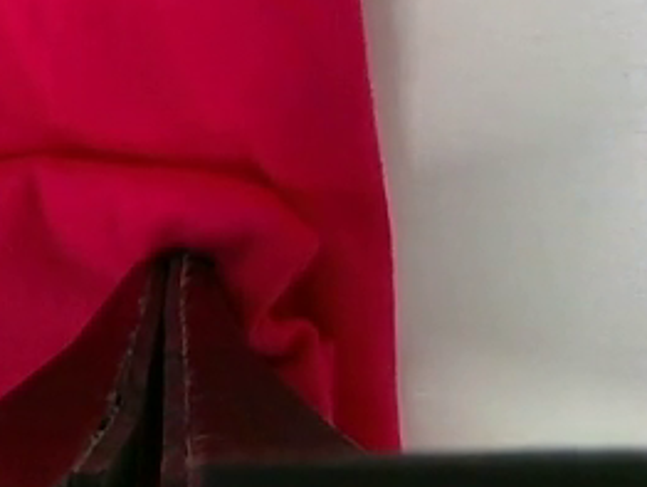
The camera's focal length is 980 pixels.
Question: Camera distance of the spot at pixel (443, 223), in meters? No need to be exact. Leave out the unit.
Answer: 0.14

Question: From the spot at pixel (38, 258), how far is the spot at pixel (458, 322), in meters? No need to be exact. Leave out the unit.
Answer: 0.06

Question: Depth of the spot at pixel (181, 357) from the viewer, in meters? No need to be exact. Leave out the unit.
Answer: 0.10

